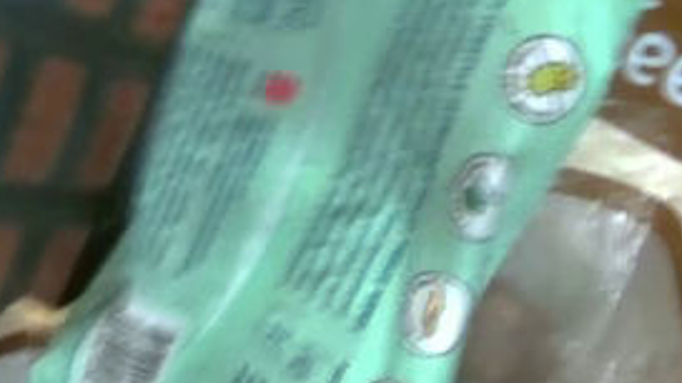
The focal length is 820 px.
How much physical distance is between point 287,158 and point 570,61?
1.84 inches

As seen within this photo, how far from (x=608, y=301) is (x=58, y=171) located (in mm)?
109

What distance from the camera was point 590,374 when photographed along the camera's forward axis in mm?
148

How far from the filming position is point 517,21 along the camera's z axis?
120mm

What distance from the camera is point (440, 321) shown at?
122mm

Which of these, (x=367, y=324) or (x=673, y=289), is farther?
(x=673, y=289)

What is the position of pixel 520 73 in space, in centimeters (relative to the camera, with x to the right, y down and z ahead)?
(2.5, -1.7, 11.9)

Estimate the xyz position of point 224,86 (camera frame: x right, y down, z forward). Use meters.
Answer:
(-0.020, -0.018, 0.140)

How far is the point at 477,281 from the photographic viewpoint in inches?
4.79

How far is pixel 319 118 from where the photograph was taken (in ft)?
0.446

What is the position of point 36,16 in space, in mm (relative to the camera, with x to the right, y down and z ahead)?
(-54, -31, 141)

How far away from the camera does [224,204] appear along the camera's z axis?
13.8cm

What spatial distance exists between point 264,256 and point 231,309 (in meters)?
0.011

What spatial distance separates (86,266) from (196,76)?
0.068m

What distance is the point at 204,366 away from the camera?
137 millimetres

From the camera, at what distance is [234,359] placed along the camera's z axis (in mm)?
135

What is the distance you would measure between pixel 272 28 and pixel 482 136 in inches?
1.64

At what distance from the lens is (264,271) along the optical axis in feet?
0.445

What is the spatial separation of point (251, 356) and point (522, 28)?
6.6 cm
